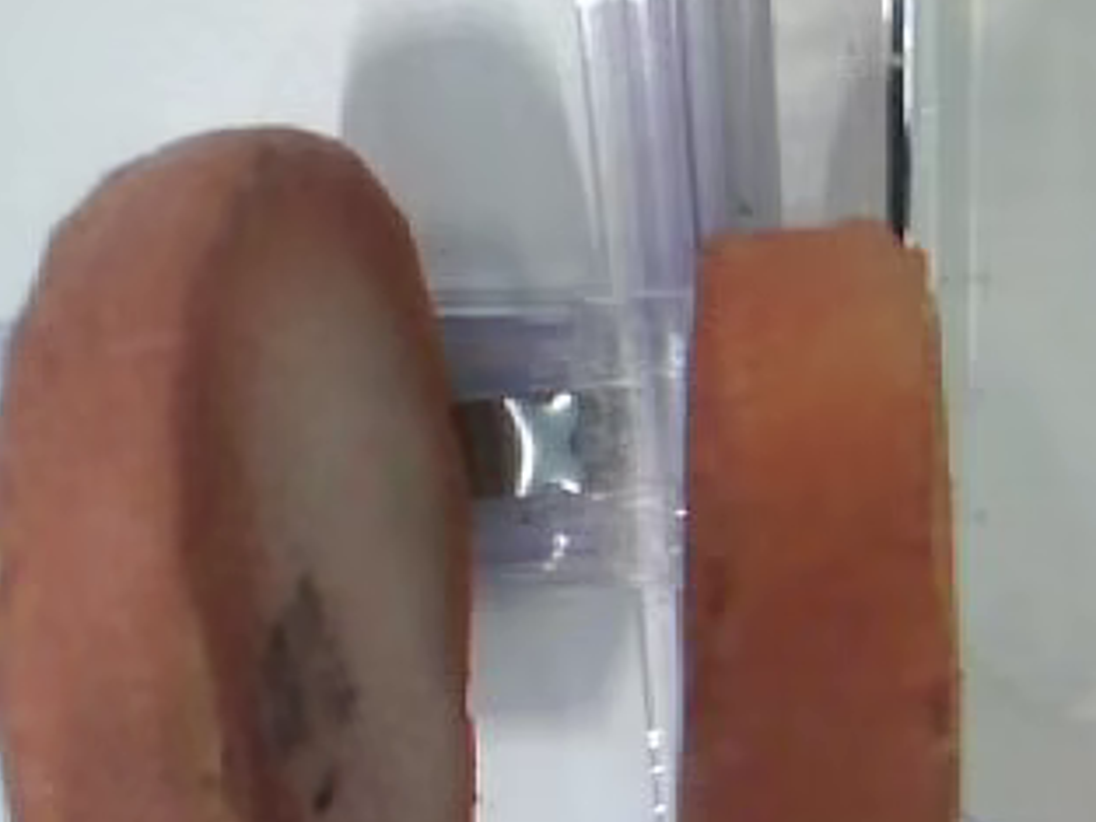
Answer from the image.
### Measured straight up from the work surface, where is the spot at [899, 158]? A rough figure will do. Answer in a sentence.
Relative to the work surface, the height of the spot at [899, 158] is 0mm.

